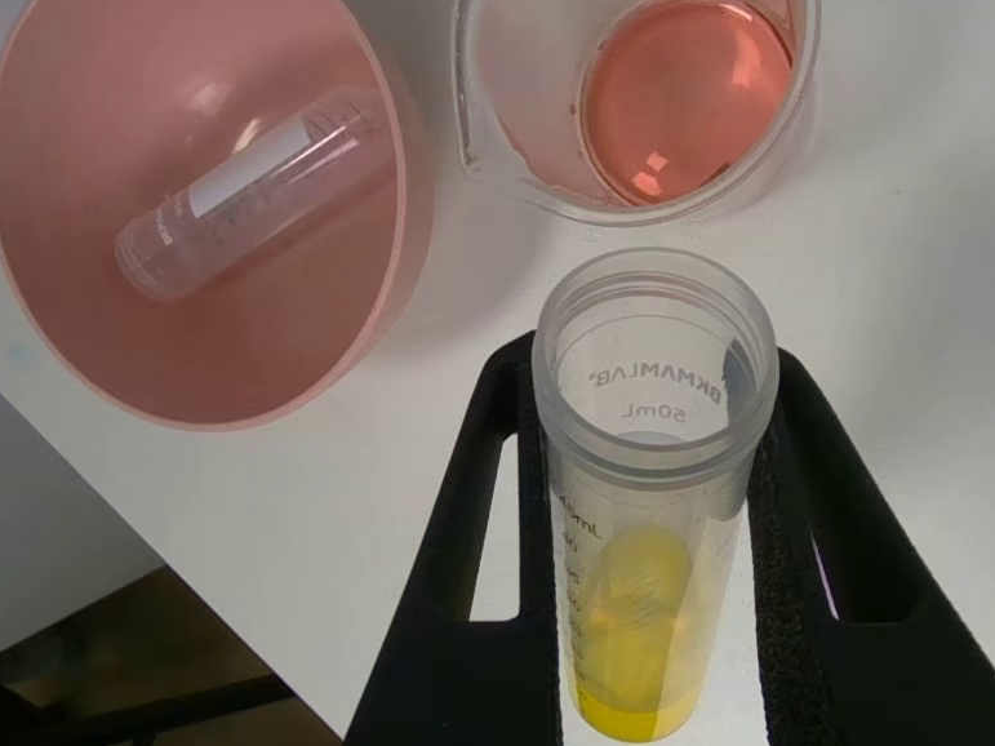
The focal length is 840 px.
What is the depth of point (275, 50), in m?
0.287
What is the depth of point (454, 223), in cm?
32.3
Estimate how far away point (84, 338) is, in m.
0.276
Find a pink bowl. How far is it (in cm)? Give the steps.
Position in the image: (183, 35)
Edges: (21, 302), (370, 47)
Size in pixels = sqrt((370 - 21)^2 + (302 - 47)^2) = 432 px
Real size: about 14.2 cm
Depth = focal length * real size / size in pixels = 840 * 14.2 / 432 = 27.6 cm
